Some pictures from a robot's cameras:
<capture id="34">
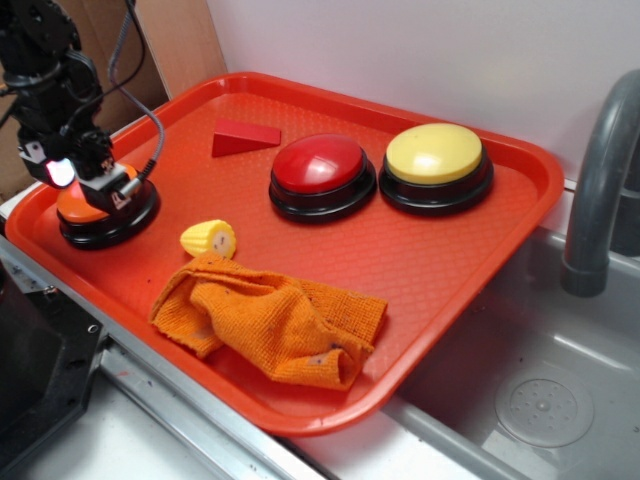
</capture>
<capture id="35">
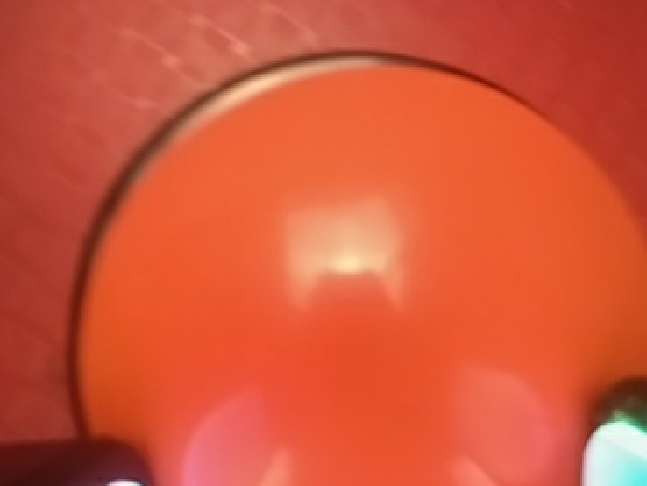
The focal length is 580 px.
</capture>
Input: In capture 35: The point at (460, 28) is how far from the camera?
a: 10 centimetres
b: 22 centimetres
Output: a
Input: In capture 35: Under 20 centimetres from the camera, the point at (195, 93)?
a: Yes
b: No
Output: a
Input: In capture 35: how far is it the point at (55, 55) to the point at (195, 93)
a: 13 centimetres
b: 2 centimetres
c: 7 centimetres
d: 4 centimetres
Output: b
